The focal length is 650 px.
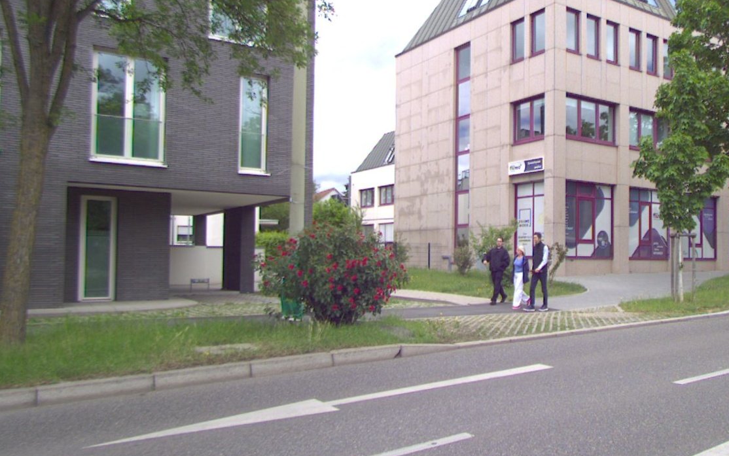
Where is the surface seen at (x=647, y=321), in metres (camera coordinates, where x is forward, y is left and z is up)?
(11.20, -5.12, -1.64)

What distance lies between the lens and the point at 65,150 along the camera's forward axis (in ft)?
54.0

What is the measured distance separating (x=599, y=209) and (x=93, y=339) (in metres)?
21.7

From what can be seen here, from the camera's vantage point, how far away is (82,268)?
59.4 ft

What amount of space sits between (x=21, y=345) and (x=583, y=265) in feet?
69.7

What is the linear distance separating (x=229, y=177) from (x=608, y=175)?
15.3 meters

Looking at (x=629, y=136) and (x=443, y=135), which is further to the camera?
(x=443, y=135)

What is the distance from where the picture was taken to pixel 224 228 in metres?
24.9

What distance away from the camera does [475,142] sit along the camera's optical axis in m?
28.4

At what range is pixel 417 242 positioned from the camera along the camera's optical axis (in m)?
32.5

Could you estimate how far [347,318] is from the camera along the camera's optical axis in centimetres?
1015

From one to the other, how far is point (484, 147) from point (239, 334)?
20.5 metres

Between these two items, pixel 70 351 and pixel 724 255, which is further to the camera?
pixel 724 255

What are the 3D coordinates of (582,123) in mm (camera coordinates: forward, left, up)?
(29704, -10308, 4780)

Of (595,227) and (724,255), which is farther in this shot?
(724,255)

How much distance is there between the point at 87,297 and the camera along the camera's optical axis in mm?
18122

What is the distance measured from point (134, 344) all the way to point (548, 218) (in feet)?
62.7

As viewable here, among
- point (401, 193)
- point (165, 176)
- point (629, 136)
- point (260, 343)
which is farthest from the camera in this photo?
point (401, 193)

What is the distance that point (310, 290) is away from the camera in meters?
9.49

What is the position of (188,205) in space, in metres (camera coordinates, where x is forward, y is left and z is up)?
(24.37, 6.21, 0.78)

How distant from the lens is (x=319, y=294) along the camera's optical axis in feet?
31.0

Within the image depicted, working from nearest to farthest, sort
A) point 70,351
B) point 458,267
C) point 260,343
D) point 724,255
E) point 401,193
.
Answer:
point 70,351 < point 260,343 < point 458,267 < point 724,255 < point 401,193

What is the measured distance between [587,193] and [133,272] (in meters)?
16.7
